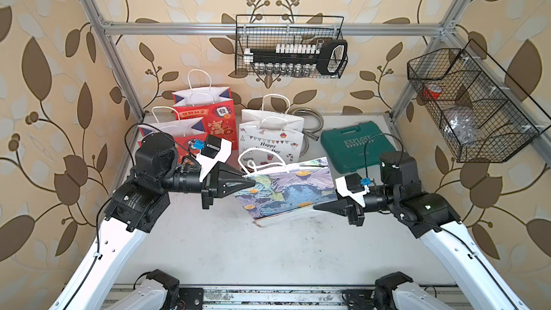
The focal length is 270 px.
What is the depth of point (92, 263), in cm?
40.9
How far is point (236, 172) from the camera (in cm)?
52.5
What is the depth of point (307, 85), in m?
1.144
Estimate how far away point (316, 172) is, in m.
0.490
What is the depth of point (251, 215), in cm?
65.0
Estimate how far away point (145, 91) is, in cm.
117.6
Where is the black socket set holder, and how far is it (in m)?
(293, 60), 0.863 m
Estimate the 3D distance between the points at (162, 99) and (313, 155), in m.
0.705
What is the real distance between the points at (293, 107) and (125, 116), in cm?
74.3
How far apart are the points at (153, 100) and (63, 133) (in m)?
0.478
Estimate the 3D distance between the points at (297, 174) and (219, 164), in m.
0.151
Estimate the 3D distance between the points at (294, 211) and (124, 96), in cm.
90.3
